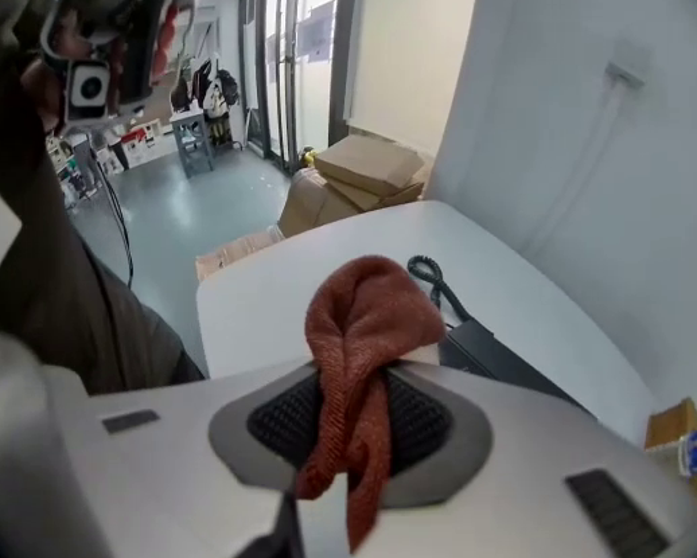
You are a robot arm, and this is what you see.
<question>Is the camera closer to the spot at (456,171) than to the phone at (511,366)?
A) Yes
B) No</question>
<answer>B</answer>
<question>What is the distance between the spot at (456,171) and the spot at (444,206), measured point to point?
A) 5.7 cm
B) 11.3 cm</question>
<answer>B</answer>
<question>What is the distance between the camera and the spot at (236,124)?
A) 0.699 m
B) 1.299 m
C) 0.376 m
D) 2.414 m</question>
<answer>D</answer>
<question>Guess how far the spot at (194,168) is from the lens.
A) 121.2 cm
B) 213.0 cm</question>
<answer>B</answer>
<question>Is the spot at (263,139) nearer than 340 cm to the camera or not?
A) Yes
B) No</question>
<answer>A</answer>
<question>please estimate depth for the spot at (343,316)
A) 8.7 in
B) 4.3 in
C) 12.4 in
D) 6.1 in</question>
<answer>B</answer>
